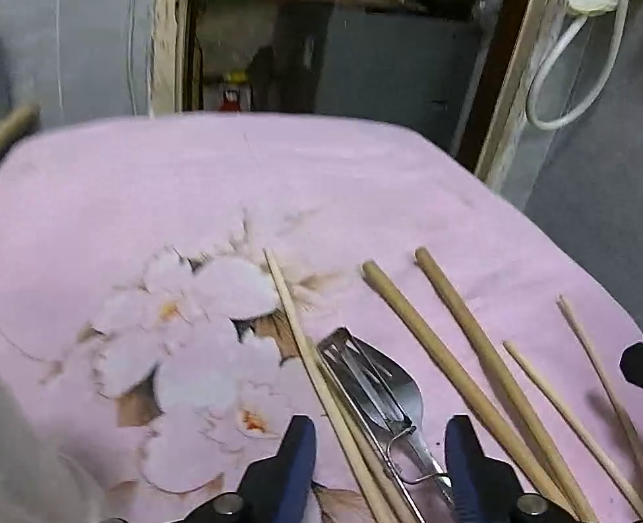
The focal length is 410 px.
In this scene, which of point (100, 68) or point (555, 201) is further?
point (555, 201)

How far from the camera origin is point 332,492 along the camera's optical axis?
0.417 ft

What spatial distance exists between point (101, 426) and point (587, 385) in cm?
23.0

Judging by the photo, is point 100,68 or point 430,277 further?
point 100,68

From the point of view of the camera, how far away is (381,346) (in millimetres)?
187

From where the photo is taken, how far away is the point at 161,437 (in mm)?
135

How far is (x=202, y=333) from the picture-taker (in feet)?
0.586

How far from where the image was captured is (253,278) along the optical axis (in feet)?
0.705

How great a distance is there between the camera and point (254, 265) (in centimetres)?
22.3

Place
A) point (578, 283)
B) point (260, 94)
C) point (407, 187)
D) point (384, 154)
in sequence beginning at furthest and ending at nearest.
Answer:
point (260, 94) > point (384, 154) > point (407, 187) > point (578, 283)

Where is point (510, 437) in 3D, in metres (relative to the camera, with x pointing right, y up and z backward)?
(0.078, -0.072, -0.145)

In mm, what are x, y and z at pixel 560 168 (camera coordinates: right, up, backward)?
(545, 237, -813)

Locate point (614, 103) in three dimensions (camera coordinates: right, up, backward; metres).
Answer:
(0.583, 0.361, -0.636)

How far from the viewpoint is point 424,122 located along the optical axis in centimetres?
118.2

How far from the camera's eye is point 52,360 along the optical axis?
15.8 centimetres

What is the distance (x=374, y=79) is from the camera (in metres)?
1.045

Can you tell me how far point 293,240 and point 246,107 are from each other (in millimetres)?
1532

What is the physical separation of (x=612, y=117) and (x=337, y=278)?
0.789 meters

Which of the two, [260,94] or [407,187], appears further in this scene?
[260,94]

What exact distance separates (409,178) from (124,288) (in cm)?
24.0

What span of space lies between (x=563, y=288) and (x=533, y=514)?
0.676 ft

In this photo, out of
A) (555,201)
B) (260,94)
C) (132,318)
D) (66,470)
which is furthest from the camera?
(260,94)

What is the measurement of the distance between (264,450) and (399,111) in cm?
115.2
